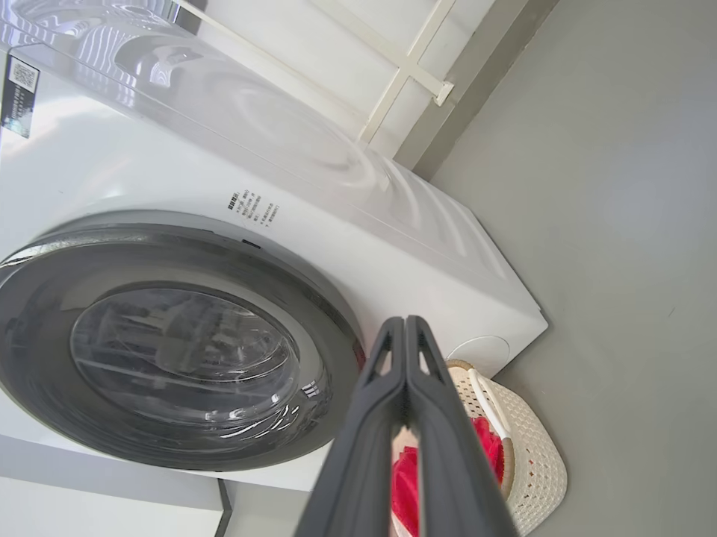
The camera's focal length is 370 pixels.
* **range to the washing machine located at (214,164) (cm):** 38
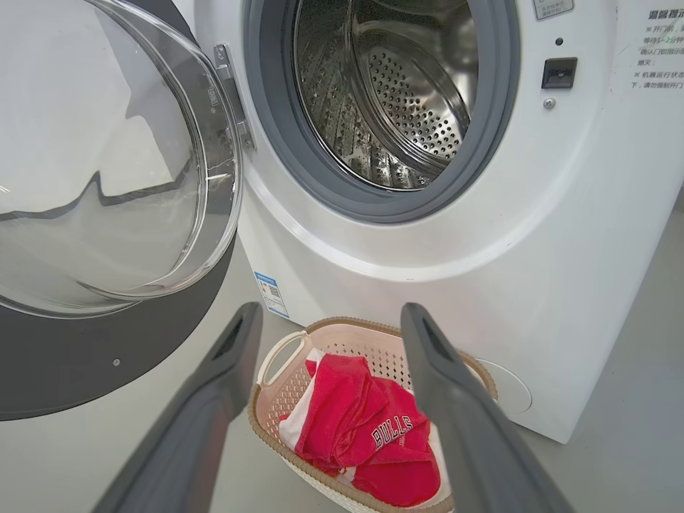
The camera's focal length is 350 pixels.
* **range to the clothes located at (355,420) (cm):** 39
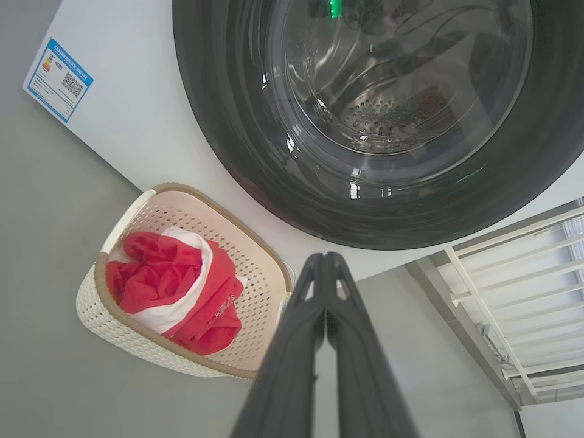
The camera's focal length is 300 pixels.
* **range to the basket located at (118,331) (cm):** 34
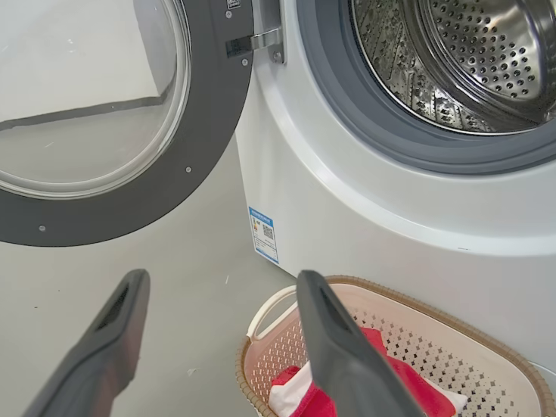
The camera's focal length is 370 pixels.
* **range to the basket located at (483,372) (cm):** 44
